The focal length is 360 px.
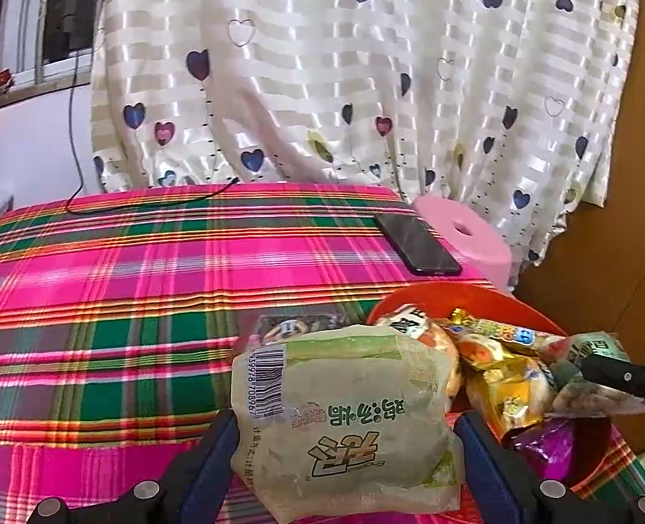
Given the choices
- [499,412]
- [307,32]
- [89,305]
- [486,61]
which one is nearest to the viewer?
[499,412]

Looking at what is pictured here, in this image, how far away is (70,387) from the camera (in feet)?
0.75

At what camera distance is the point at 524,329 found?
28.1 cm

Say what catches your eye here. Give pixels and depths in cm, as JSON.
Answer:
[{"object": "red bowl", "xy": [466, 297], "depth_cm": 33.3}, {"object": "curtain", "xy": [347, 55], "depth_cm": 63.3}, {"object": "black phone", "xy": [419, 244], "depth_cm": 49.4}, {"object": "plaid tablecloth", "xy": [81, 339], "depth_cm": 27.5}, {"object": "pale green snack packet", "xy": [347, 422], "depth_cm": 9.6}]

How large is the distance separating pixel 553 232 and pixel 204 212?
2.989 ft

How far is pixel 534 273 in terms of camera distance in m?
1.03

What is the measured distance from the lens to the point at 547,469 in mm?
169

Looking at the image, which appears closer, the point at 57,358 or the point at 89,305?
the point at 57,358

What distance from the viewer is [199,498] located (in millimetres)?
69

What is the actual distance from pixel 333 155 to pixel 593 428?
64.2cm

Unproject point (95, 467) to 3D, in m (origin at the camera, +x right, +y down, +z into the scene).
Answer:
(-0.156, 0.128, 0.179)

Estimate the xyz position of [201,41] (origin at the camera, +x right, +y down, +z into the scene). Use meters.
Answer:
(-0.227, -0.421, 0.561)

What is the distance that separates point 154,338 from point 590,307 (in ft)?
3.47

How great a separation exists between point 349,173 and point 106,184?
1.610 feet

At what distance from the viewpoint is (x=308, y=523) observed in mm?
175

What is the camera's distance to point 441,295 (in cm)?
33.1

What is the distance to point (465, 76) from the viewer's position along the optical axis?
0.71 m

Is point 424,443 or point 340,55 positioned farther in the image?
point 340,55
